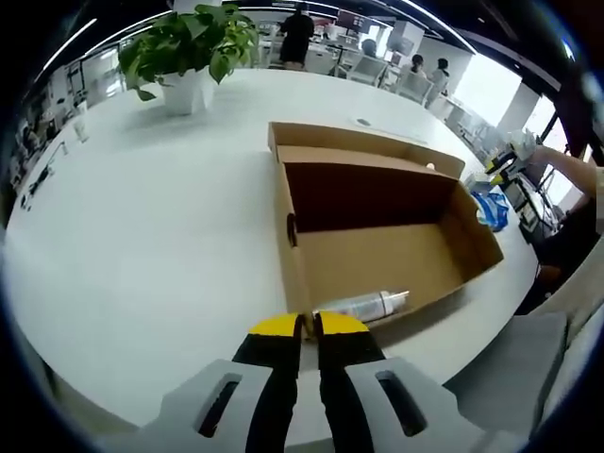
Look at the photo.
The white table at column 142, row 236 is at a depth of 19.7 cm.
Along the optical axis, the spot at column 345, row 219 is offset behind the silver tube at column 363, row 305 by 8.9 cm.
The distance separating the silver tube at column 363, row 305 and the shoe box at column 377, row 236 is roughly 11.7 cm.
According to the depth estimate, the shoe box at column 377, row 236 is 26.7 cm from the camera.
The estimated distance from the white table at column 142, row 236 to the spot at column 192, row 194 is 9.6 cm.
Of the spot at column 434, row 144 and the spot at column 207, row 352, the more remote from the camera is the spot at column 434, row 144.
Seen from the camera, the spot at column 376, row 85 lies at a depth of 216.7 cm.
